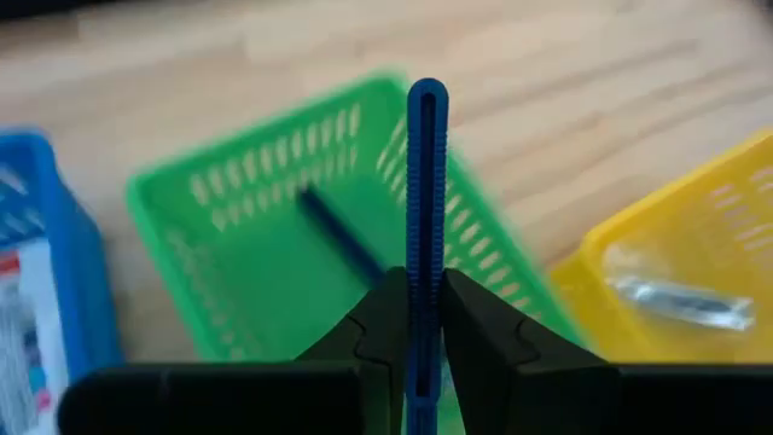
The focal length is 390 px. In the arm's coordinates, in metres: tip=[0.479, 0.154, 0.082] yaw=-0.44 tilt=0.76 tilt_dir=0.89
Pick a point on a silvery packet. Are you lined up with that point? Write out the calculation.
Silvery packet: pixel (676, 302)
Where the gripper would land if lowered vertically: (425, 289)
Gap right in the picture ≈ 0.164 m
Gap up in the picture ≈ 0.014 m (measured in the arm's xy plane; from this camera angle, the point appears below the landing spot)
Picture right, in the arm's axes = (cos(yaw), sin(yaw)) = (cos(-0.44), sin(-0.44)) = (0.905, -0.426)
Picture up, in the arm's axes = (-sin(yaw), cos(yaw)) = (0.426, 0.905)
Move = gap right × picture right + gap up × picture up = 0.164 × (0.905, -0.426) + 0.014 × (0.426, 0.905) = (0.154, -0.057) m
Goal = tip + move = (0.479, 0.154) + (0.154, -0.057) = (0.633, 0.097) m
Length of the move = √(0.154² + (-0.057)²) = 0.164 m
Lined up (within 0.02 m)? 0.164 ≥ 0.02, so no
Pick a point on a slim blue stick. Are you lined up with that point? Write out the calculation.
Slim blue stick: pixel (426, 181)
Where the gripper would land if lowered vertically: (425, 289)
Gap right in the picture ≈ -0.005 m
Gap up in the picture ≈ 0.022 m
Picture right, in the arm's axes = (cos(yaw), sin(yaw)) = (cos(-0.44), sin(-0.44)) = (0.905, -0.426)
Picture up, in the arm's axes = (-sin(yaw), cos(yaw)) = (0.426, 0.905)
Move = gap right × picture right + gap up × picture up = -0.005 × (0.905, -0.426) + 0.022 × (0.426, 0.905) = (0.005, 0.022) m
Goal = tip + move = (0.479, 0.154) + (0.005, 0.022) = (0.484, 0.176) m
Length of the move = √(0.005² + 0.022²) = 0.023 m
Lined up (within 0.02 m)? 0.023 ≥ 0.02, so no
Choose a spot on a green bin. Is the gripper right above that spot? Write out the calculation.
Green bin: pixel (284, 248)
Where the gripper would land if lowered vertically: (425, 289)
Gap right in the picture ≈ -0.044 m
Gap up in the picture ≈ 0.035 m
Picture right, in the arm's axes = (cos(yaw), sin(yaw)) = (cos(-0.44), sin(-0.44)) = (0.905, -0.426)
Picture up, in the arm's axes = (-sin(yaw), cos(yaw)) = (0.426, 0.905)
Move = gap right × picture right + gap up × picture up = -0.044 × (0.905, -0.426) + 0.035 × (0.426, 0.905) = (-0.025, 0.050) m
Goal = tip + move = (0.479, 0.154) + (-0.025, 0.050) = (0.454, 0.204) m
Length of the move = √((-0.025)² + 0.050²) = 0.056 m
Lined up (within 0.02 m)? 0.056 ≥ 0.02, so no
